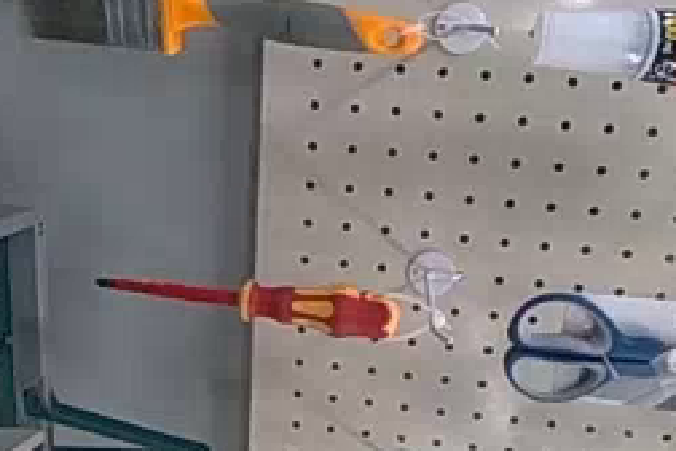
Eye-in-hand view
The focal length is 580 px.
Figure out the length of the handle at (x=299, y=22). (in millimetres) 128
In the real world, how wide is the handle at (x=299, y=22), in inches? 1.0
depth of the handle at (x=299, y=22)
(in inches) 13.2
